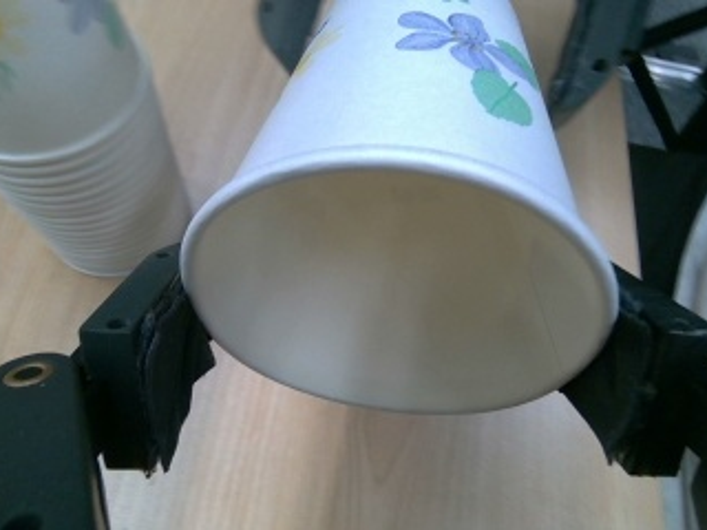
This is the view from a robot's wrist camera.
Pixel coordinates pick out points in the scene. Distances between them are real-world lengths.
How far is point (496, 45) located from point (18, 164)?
I get 147mm.
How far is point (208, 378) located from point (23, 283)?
I get 104mm.
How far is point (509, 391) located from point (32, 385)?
I get 77mm.
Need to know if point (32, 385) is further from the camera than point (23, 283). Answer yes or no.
No.
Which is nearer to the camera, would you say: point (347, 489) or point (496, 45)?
It looks like point (496, 45) is nearer.
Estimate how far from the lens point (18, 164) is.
It's about 148mm away.
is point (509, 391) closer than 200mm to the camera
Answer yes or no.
Yes.
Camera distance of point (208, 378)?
It's roughly 216mm from the lens.
